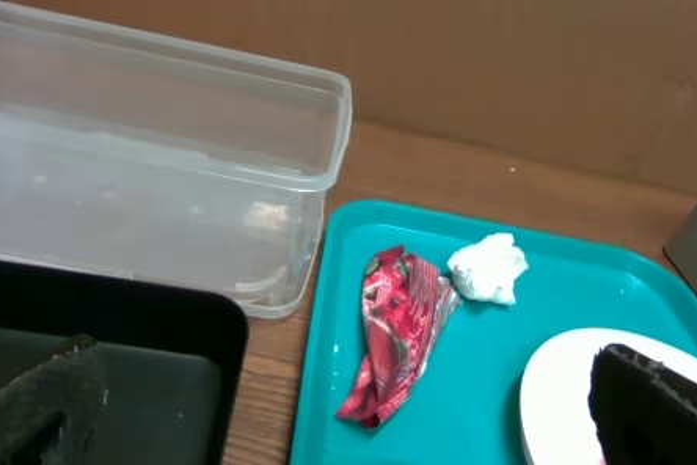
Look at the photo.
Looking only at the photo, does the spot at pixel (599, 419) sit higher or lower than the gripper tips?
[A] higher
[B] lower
B
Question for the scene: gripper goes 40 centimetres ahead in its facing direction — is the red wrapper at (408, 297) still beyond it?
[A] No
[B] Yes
A
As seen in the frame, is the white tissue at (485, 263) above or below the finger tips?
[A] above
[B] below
A
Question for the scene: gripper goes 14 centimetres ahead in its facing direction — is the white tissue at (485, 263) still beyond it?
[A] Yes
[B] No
A
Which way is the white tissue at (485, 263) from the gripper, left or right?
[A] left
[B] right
B
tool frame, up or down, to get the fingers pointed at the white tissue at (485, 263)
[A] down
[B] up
A
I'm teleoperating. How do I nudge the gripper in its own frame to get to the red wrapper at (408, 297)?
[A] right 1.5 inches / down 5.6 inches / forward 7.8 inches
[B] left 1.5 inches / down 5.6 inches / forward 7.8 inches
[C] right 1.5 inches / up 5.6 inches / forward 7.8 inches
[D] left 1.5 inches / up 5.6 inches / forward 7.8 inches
A
